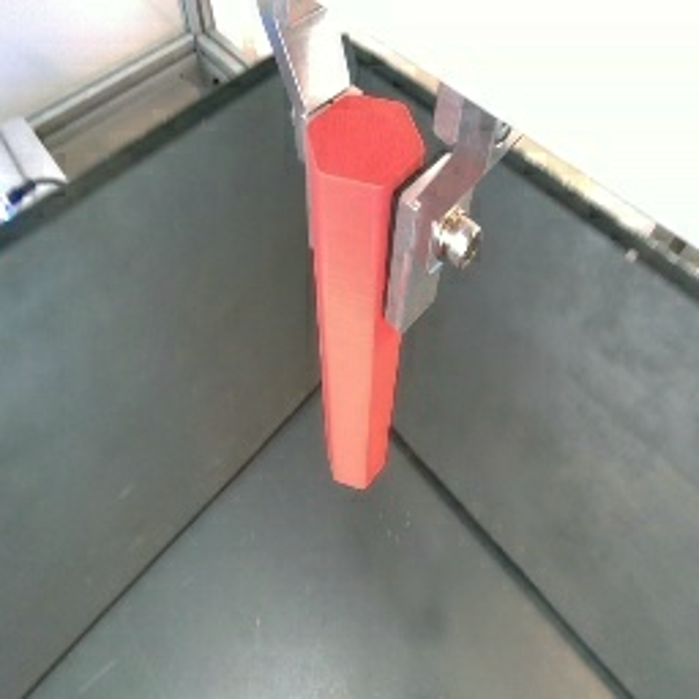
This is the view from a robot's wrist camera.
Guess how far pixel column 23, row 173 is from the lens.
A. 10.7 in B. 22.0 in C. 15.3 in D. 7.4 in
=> B
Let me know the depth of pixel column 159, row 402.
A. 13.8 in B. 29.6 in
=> A
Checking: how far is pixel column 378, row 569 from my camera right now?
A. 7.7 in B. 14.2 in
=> B
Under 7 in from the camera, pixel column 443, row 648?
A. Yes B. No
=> B
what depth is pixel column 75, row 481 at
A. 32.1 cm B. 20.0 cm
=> A
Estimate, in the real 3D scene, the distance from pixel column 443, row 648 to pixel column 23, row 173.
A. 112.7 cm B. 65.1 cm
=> B
